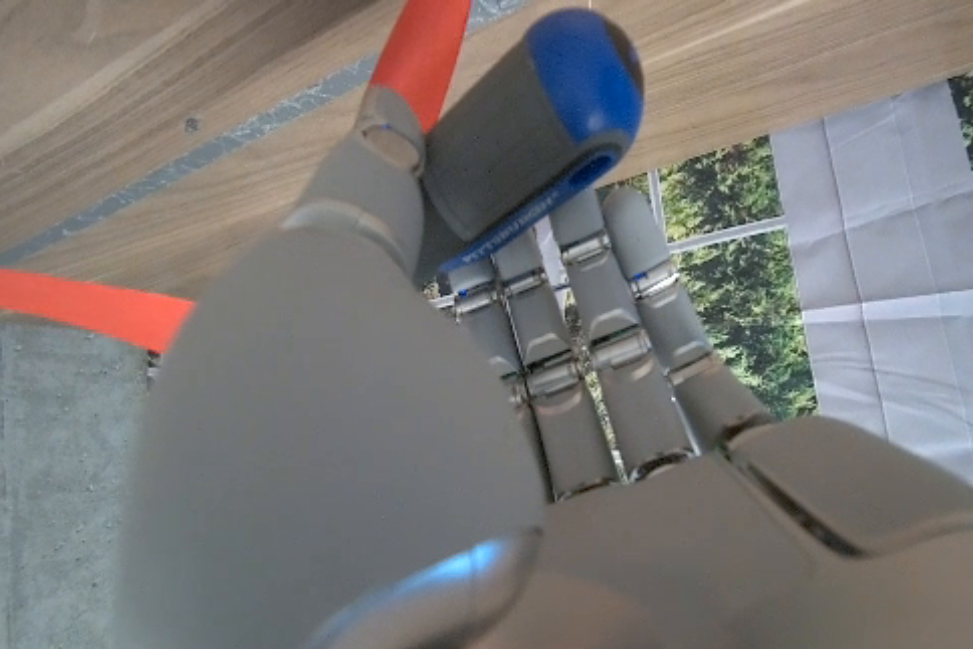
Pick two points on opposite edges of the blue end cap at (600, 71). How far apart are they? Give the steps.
Actual size ~ 2.2 cm
Edge pixels: (547, 96), (635, 56)
Size in the image = sqrt((635 - 547)**2 + (96 - 56)**2) = 97 px
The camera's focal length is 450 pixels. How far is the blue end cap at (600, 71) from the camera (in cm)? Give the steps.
Depth = focal length * actual size / size in the image = 450 * 2.2 / 97 = 10.2 cm
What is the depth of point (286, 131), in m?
0.350
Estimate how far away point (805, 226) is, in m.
0.437
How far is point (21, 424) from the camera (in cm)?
67.9
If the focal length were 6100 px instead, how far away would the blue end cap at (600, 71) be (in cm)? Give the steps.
Depth = focal length * actual size / size in the image = 6100 * 2.2 / 97 = 138.4 cm
